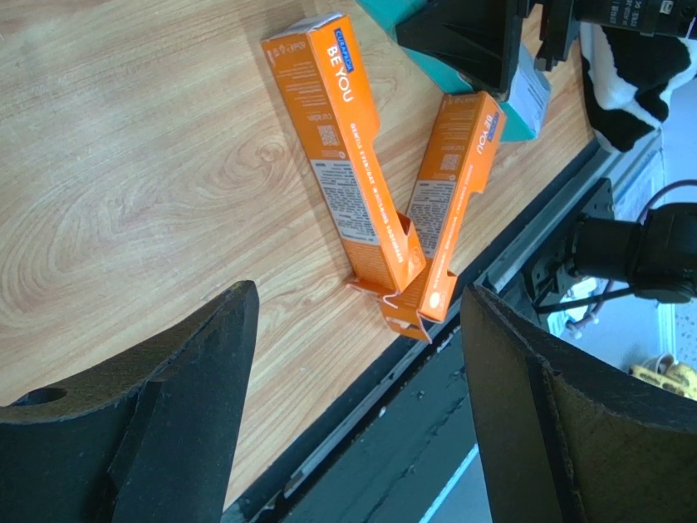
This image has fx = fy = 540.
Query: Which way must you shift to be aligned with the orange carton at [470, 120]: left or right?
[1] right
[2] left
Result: 1
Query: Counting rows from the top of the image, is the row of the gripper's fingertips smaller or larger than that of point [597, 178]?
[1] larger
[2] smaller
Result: 1
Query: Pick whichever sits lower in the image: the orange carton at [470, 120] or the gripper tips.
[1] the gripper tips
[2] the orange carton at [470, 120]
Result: 1
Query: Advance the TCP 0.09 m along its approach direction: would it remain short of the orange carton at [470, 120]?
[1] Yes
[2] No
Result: 1
